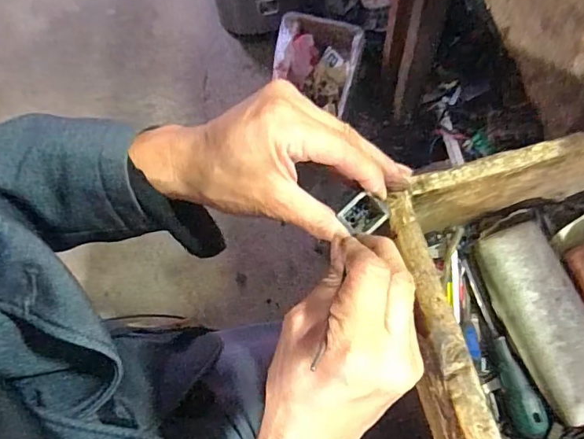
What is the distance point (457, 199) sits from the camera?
348 mm

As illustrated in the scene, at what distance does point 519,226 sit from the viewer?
362 millimetres

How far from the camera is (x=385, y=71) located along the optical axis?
1116 millimetres

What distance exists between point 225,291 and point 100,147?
0.78 m

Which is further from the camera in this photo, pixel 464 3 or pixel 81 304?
pixel 464 3

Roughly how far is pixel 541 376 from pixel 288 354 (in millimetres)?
205

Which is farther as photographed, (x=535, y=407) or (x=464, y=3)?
(x=464, y=3)

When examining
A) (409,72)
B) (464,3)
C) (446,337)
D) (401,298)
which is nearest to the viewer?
(401,298)

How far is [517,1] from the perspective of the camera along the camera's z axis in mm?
465

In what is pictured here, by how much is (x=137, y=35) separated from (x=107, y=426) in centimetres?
131.7

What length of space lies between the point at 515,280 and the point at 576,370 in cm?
7.7

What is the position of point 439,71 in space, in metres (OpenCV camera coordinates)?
(0.279, -0.274, 0.899)

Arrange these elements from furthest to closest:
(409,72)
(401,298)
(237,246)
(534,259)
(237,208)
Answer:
1. (237,246)
2. (409,72)
3. (534,259)
4. (237,208)
5. (401,298)

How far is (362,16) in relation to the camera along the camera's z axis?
118.9 centimetres

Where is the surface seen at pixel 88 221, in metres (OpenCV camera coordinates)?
(-0.137, 0.003, 0.334)

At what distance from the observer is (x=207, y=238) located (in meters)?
0.37

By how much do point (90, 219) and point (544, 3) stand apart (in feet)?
1.38

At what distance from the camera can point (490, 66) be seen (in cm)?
83.7

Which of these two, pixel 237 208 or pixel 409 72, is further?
pixel 409 72

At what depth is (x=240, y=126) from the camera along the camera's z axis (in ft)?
0.94

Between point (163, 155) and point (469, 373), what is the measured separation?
230mm

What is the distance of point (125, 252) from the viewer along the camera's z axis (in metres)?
1.08

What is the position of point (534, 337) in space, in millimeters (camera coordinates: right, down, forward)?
(180, 87, 333)
